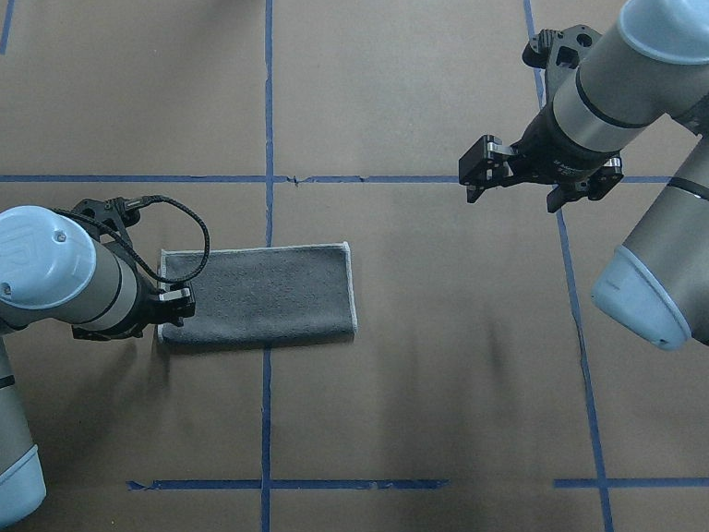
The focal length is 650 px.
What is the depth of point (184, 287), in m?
0.695
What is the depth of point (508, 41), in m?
0.982
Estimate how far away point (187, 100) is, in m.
0.939
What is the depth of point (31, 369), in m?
0.798
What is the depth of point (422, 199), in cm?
89.0
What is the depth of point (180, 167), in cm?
90.2
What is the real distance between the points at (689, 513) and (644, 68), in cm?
56.7
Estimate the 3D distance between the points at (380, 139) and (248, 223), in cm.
22.9
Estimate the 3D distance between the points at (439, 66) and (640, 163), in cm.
31.4
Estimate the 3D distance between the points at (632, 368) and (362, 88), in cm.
52.3
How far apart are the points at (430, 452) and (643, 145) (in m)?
0.543
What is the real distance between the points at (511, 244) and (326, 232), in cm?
24.9
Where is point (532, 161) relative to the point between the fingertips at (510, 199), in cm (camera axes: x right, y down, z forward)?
-2.2, -2.5, -11.8
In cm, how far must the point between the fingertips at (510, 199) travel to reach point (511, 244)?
15.9
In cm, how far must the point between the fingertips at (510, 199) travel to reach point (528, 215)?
18.2
